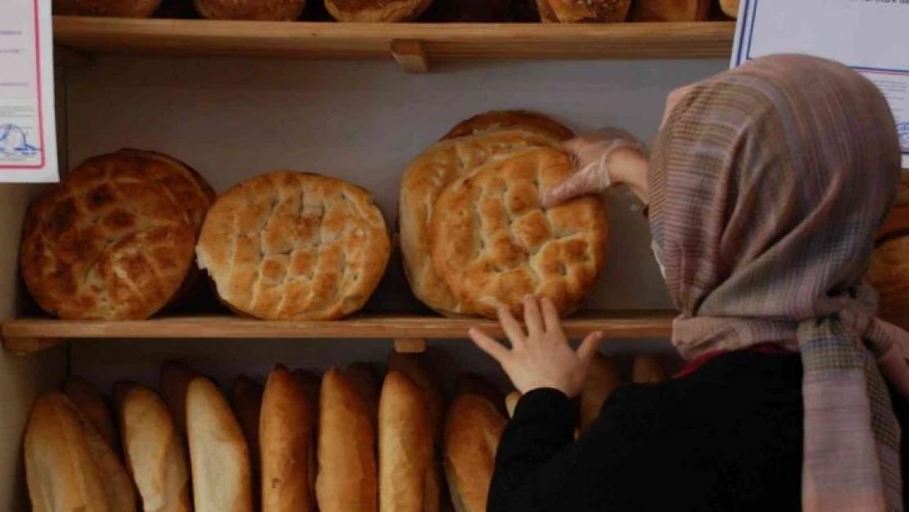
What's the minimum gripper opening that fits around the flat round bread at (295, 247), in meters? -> It's about 0.272 meters across.
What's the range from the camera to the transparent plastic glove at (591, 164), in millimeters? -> The camera is 1966 millimeters from the transparent plastic glove at (591, 164).
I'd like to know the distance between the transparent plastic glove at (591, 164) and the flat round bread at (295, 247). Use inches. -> ~17.2 inches
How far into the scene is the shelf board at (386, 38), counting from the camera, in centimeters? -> Maybe 194.3 centimeters.
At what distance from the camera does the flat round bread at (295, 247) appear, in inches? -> Maybe 79.5 inches.
